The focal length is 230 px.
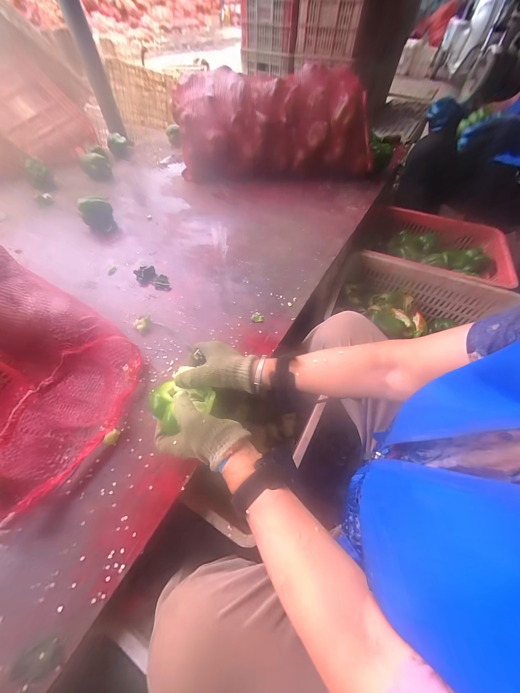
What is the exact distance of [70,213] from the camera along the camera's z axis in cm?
73.6

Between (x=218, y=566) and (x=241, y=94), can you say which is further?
(x=241, y=94)

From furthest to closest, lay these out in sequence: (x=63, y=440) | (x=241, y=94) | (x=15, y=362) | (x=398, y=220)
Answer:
(x=398, y=220) → (x=241, y=94) → (x=15, y=362) → (x=63, y=440)

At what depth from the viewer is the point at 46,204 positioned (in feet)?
2.44

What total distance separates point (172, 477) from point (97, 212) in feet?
2.44

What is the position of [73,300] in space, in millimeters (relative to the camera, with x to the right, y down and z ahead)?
(-374, -92, 467)

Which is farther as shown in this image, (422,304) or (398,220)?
(398,220)

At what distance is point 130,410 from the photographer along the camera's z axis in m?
0.40

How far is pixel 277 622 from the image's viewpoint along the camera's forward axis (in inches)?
9.03

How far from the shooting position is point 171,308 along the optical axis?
0.53 metres

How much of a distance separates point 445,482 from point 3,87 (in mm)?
1588

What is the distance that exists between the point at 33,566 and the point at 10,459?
6.08 inches

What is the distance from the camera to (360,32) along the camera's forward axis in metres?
0.92

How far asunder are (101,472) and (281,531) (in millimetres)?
288

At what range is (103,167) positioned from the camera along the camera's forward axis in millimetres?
866

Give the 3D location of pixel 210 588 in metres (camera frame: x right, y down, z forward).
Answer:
(-0.052, 0.253, 0.243)

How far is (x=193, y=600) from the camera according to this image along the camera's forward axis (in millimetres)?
229

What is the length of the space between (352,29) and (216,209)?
87.9 centimetres

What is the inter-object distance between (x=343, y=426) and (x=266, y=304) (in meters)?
0.45

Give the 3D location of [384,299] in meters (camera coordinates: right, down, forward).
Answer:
(0.416, -0.155, 0.776)

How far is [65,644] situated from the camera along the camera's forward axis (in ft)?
0.85

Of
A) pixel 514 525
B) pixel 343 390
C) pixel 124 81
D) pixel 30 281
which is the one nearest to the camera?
pixel 514 525

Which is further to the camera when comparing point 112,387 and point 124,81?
point 124,81
